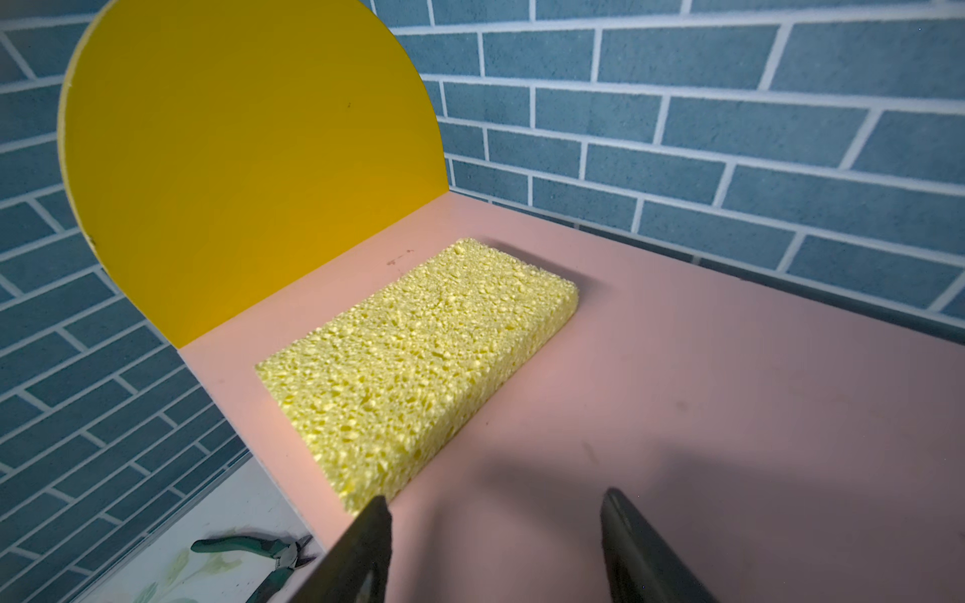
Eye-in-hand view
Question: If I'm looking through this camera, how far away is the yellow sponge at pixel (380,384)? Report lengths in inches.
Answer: 5.0

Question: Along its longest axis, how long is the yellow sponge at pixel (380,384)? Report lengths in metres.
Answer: 0.121

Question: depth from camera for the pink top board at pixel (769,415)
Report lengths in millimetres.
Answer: 124

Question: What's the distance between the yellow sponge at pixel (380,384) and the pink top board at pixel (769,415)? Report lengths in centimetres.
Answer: 14.3

